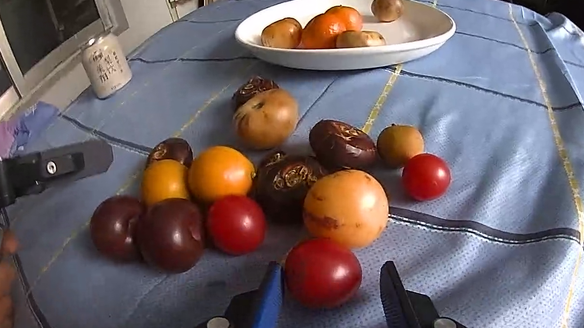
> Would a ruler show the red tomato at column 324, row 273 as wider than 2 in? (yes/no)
no
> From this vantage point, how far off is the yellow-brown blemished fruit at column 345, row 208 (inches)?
5.1 in
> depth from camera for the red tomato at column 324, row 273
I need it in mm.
113 mm
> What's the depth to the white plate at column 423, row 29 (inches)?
12.6 in
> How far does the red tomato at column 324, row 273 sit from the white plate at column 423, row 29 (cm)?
33.9 cm
